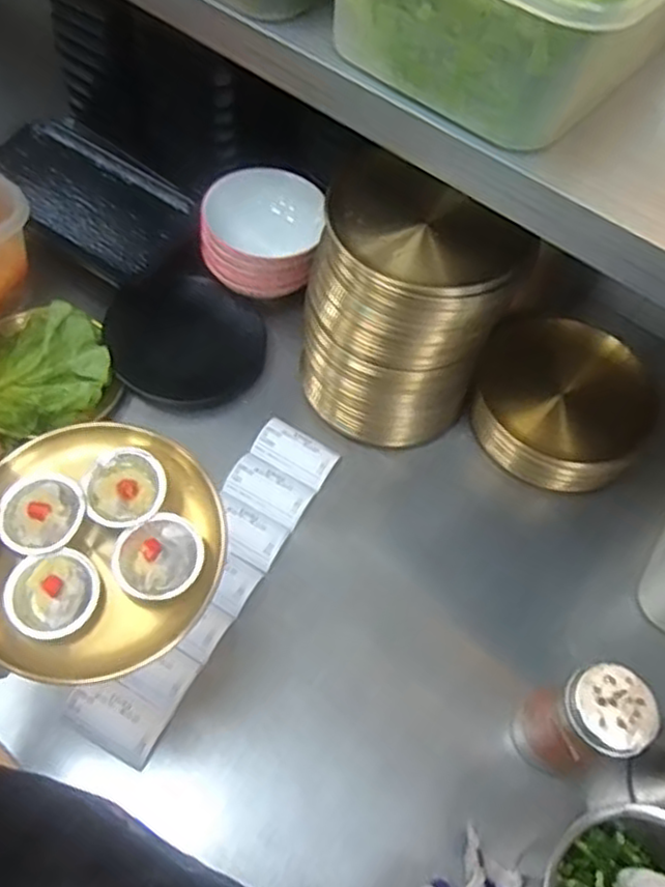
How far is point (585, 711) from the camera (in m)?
0.527
